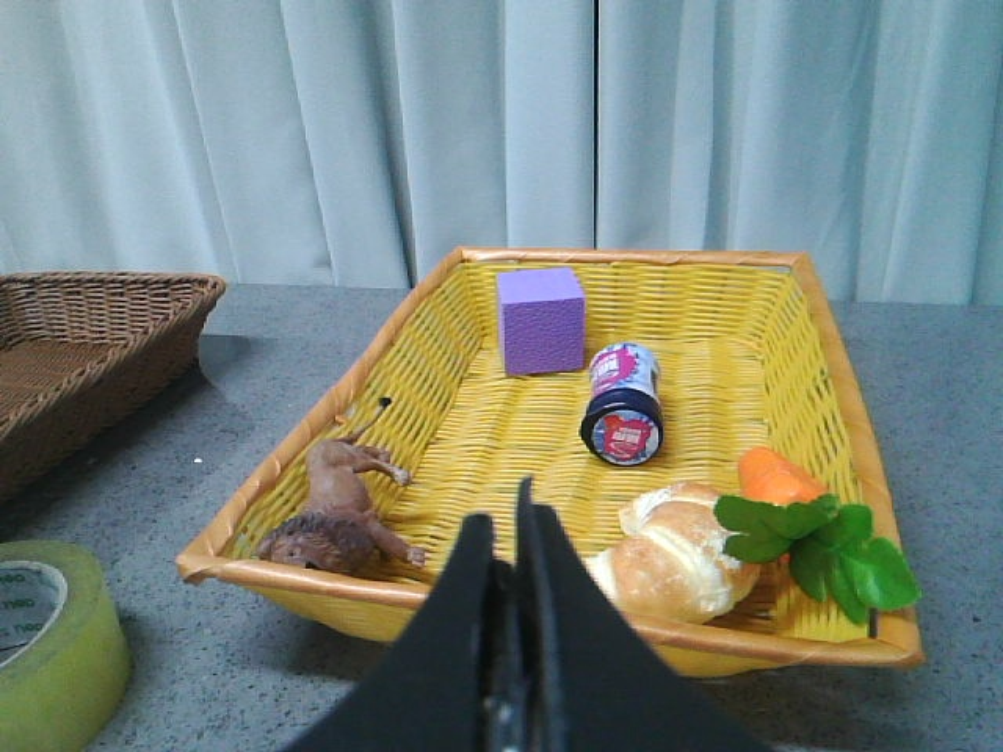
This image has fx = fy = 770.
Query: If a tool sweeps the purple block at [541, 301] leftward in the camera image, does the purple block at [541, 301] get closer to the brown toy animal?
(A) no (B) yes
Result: B
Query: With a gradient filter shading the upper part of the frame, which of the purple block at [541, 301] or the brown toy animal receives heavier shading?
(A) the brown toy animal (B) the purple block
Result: B
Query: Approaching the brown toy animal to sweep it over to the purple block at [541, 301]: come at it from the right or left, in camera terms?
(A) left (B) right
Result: A
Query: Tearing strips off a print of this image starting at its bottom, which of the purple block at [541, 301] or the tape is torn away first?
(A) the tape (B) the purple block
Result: A
